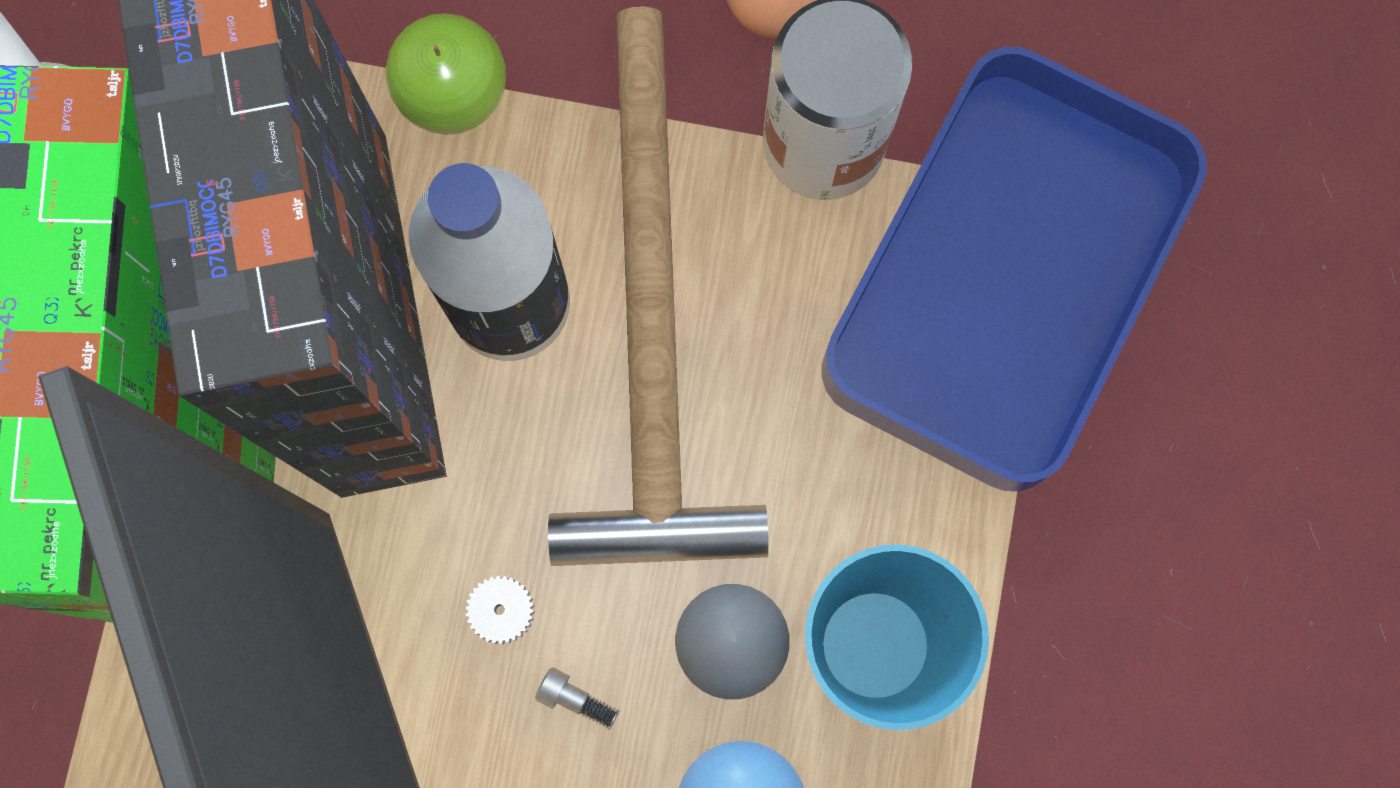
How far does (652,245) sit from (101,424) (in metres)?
0.457

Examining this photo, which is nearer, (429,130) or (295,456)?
(295,456)

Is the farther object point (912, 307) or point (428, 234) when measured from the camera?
point (912, 307)

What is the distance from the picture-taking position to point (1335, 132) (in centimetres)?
94.4

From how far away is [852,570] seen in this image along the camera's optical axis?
81.7 cm

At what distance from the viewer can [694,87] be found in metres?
0.947

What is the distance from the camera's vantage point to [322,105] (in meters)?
0.725

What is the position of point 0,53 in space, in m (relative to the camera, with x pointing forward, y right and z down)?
(0.754, -0.301, -0.147)

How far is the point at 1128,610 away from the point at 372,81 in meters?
0.488

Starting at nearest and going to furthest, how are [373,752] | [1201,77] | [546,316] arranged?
[373,752]
[546,316]
[1201,77]

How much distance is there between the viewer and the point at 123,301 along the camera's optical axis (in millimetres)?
664

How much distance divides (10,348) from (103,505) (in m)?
0.212

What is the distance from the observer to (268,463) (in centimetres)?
89.3

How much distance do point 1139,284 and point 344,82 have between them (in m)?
0.416

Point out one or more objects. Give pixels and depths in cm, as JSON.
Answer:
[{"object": "box", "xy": [280, 240], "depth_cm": 62.9}, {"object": "can", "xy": [834, 96], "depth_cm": 81.8}]

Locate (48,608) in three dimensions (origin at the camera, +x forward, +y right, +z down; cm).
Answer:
(72.3, -26.9, 8.9)

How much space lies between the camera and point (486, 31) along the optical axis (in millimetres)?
911

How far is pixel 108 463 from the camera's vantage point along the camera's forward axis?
1.544 feet
